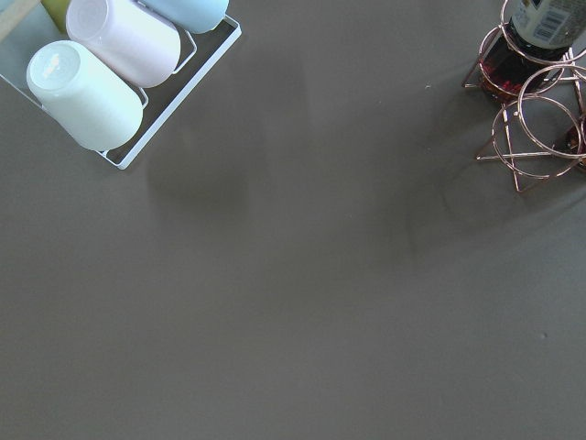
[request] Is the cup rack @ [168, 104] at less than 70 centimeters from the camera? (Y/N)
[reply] Y
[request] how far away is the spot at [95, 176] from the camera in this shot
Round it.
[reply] Looks like 50 centimeters.
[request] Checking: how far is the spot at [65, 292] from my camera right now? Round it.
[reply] About 47 centimeters.
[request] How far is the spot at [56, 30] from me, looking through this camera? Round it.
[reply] That's 41 centimeters.
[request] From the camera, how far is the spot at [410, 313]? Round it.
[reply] Roughly 44 centimeters.
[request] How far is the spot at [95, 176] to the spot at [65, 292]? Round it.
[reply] It comes to 14 centimeters.
